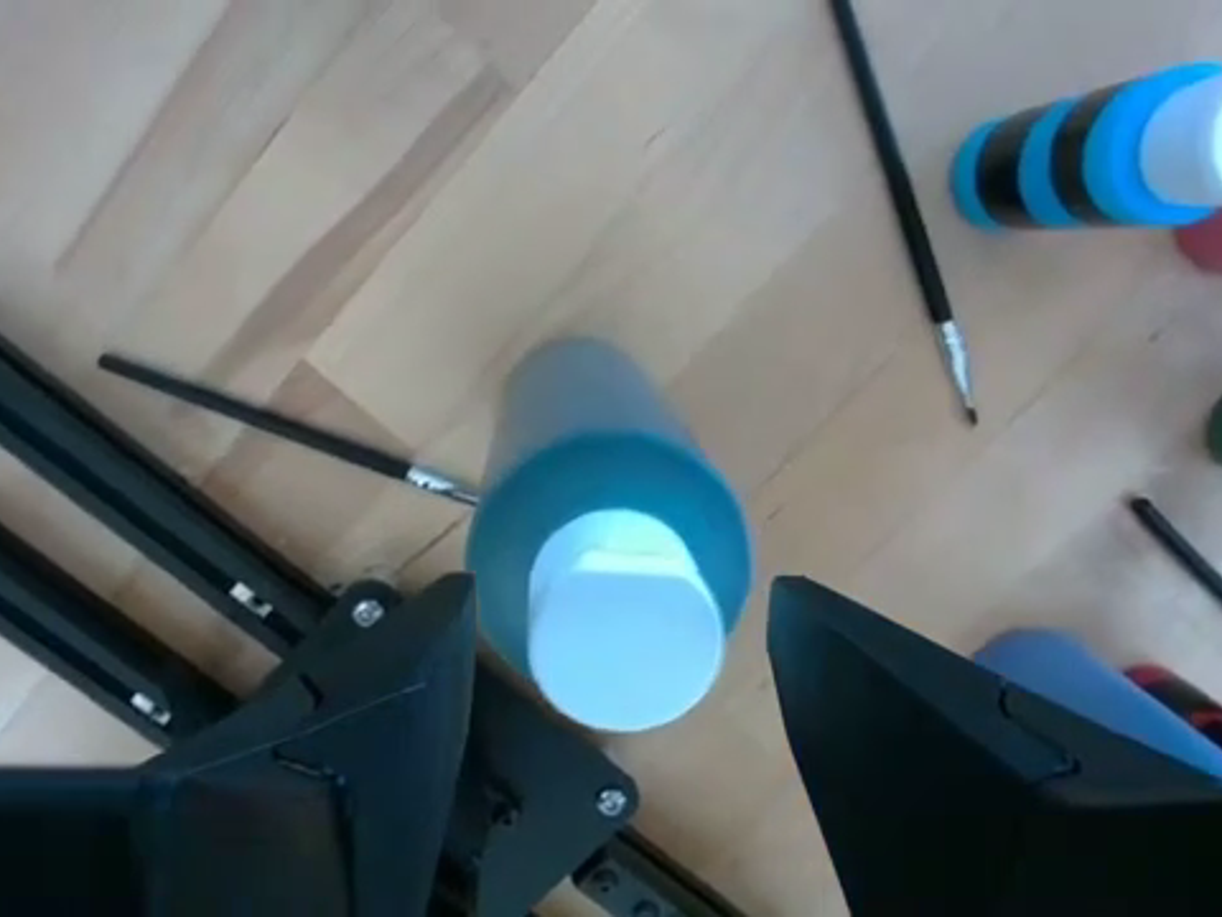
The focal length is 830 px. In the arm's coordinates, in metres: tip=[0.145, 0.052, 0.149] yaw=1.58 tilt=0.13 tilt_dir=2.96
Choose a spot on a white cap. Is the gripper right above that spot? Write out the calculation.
White cap: pixel (625, 625)
Going straight down, the gripper lands at: (619, 605)
Error right in the image ≈ 0.001 m
Error up in the image ≈ -0.003 m
Image right, in the arm's axes = (cos(yaw), sin(yaw)) = (cos(1.58), sin(1.58)) = (-0.009, 1.000)
Image up, in the arm's axes = (-sin(yaw), cos(yaw)) = (-1.000, -0.009)
Move = error right × image right + error up × image up = 0.001 × (-0.009, 1.000) + (-0.003) × (-1.000, -0.009) = (0.003, 0.001) m
Goal = tip + move = (0.145, 0.052) + (0.003, 0.001) = (0.148, 0.053) m
Distance to move = √(0.003² + 0.001²) = 0.003 m
Lined up (within 0.02 m)? 0.003 < 0.02, so yes
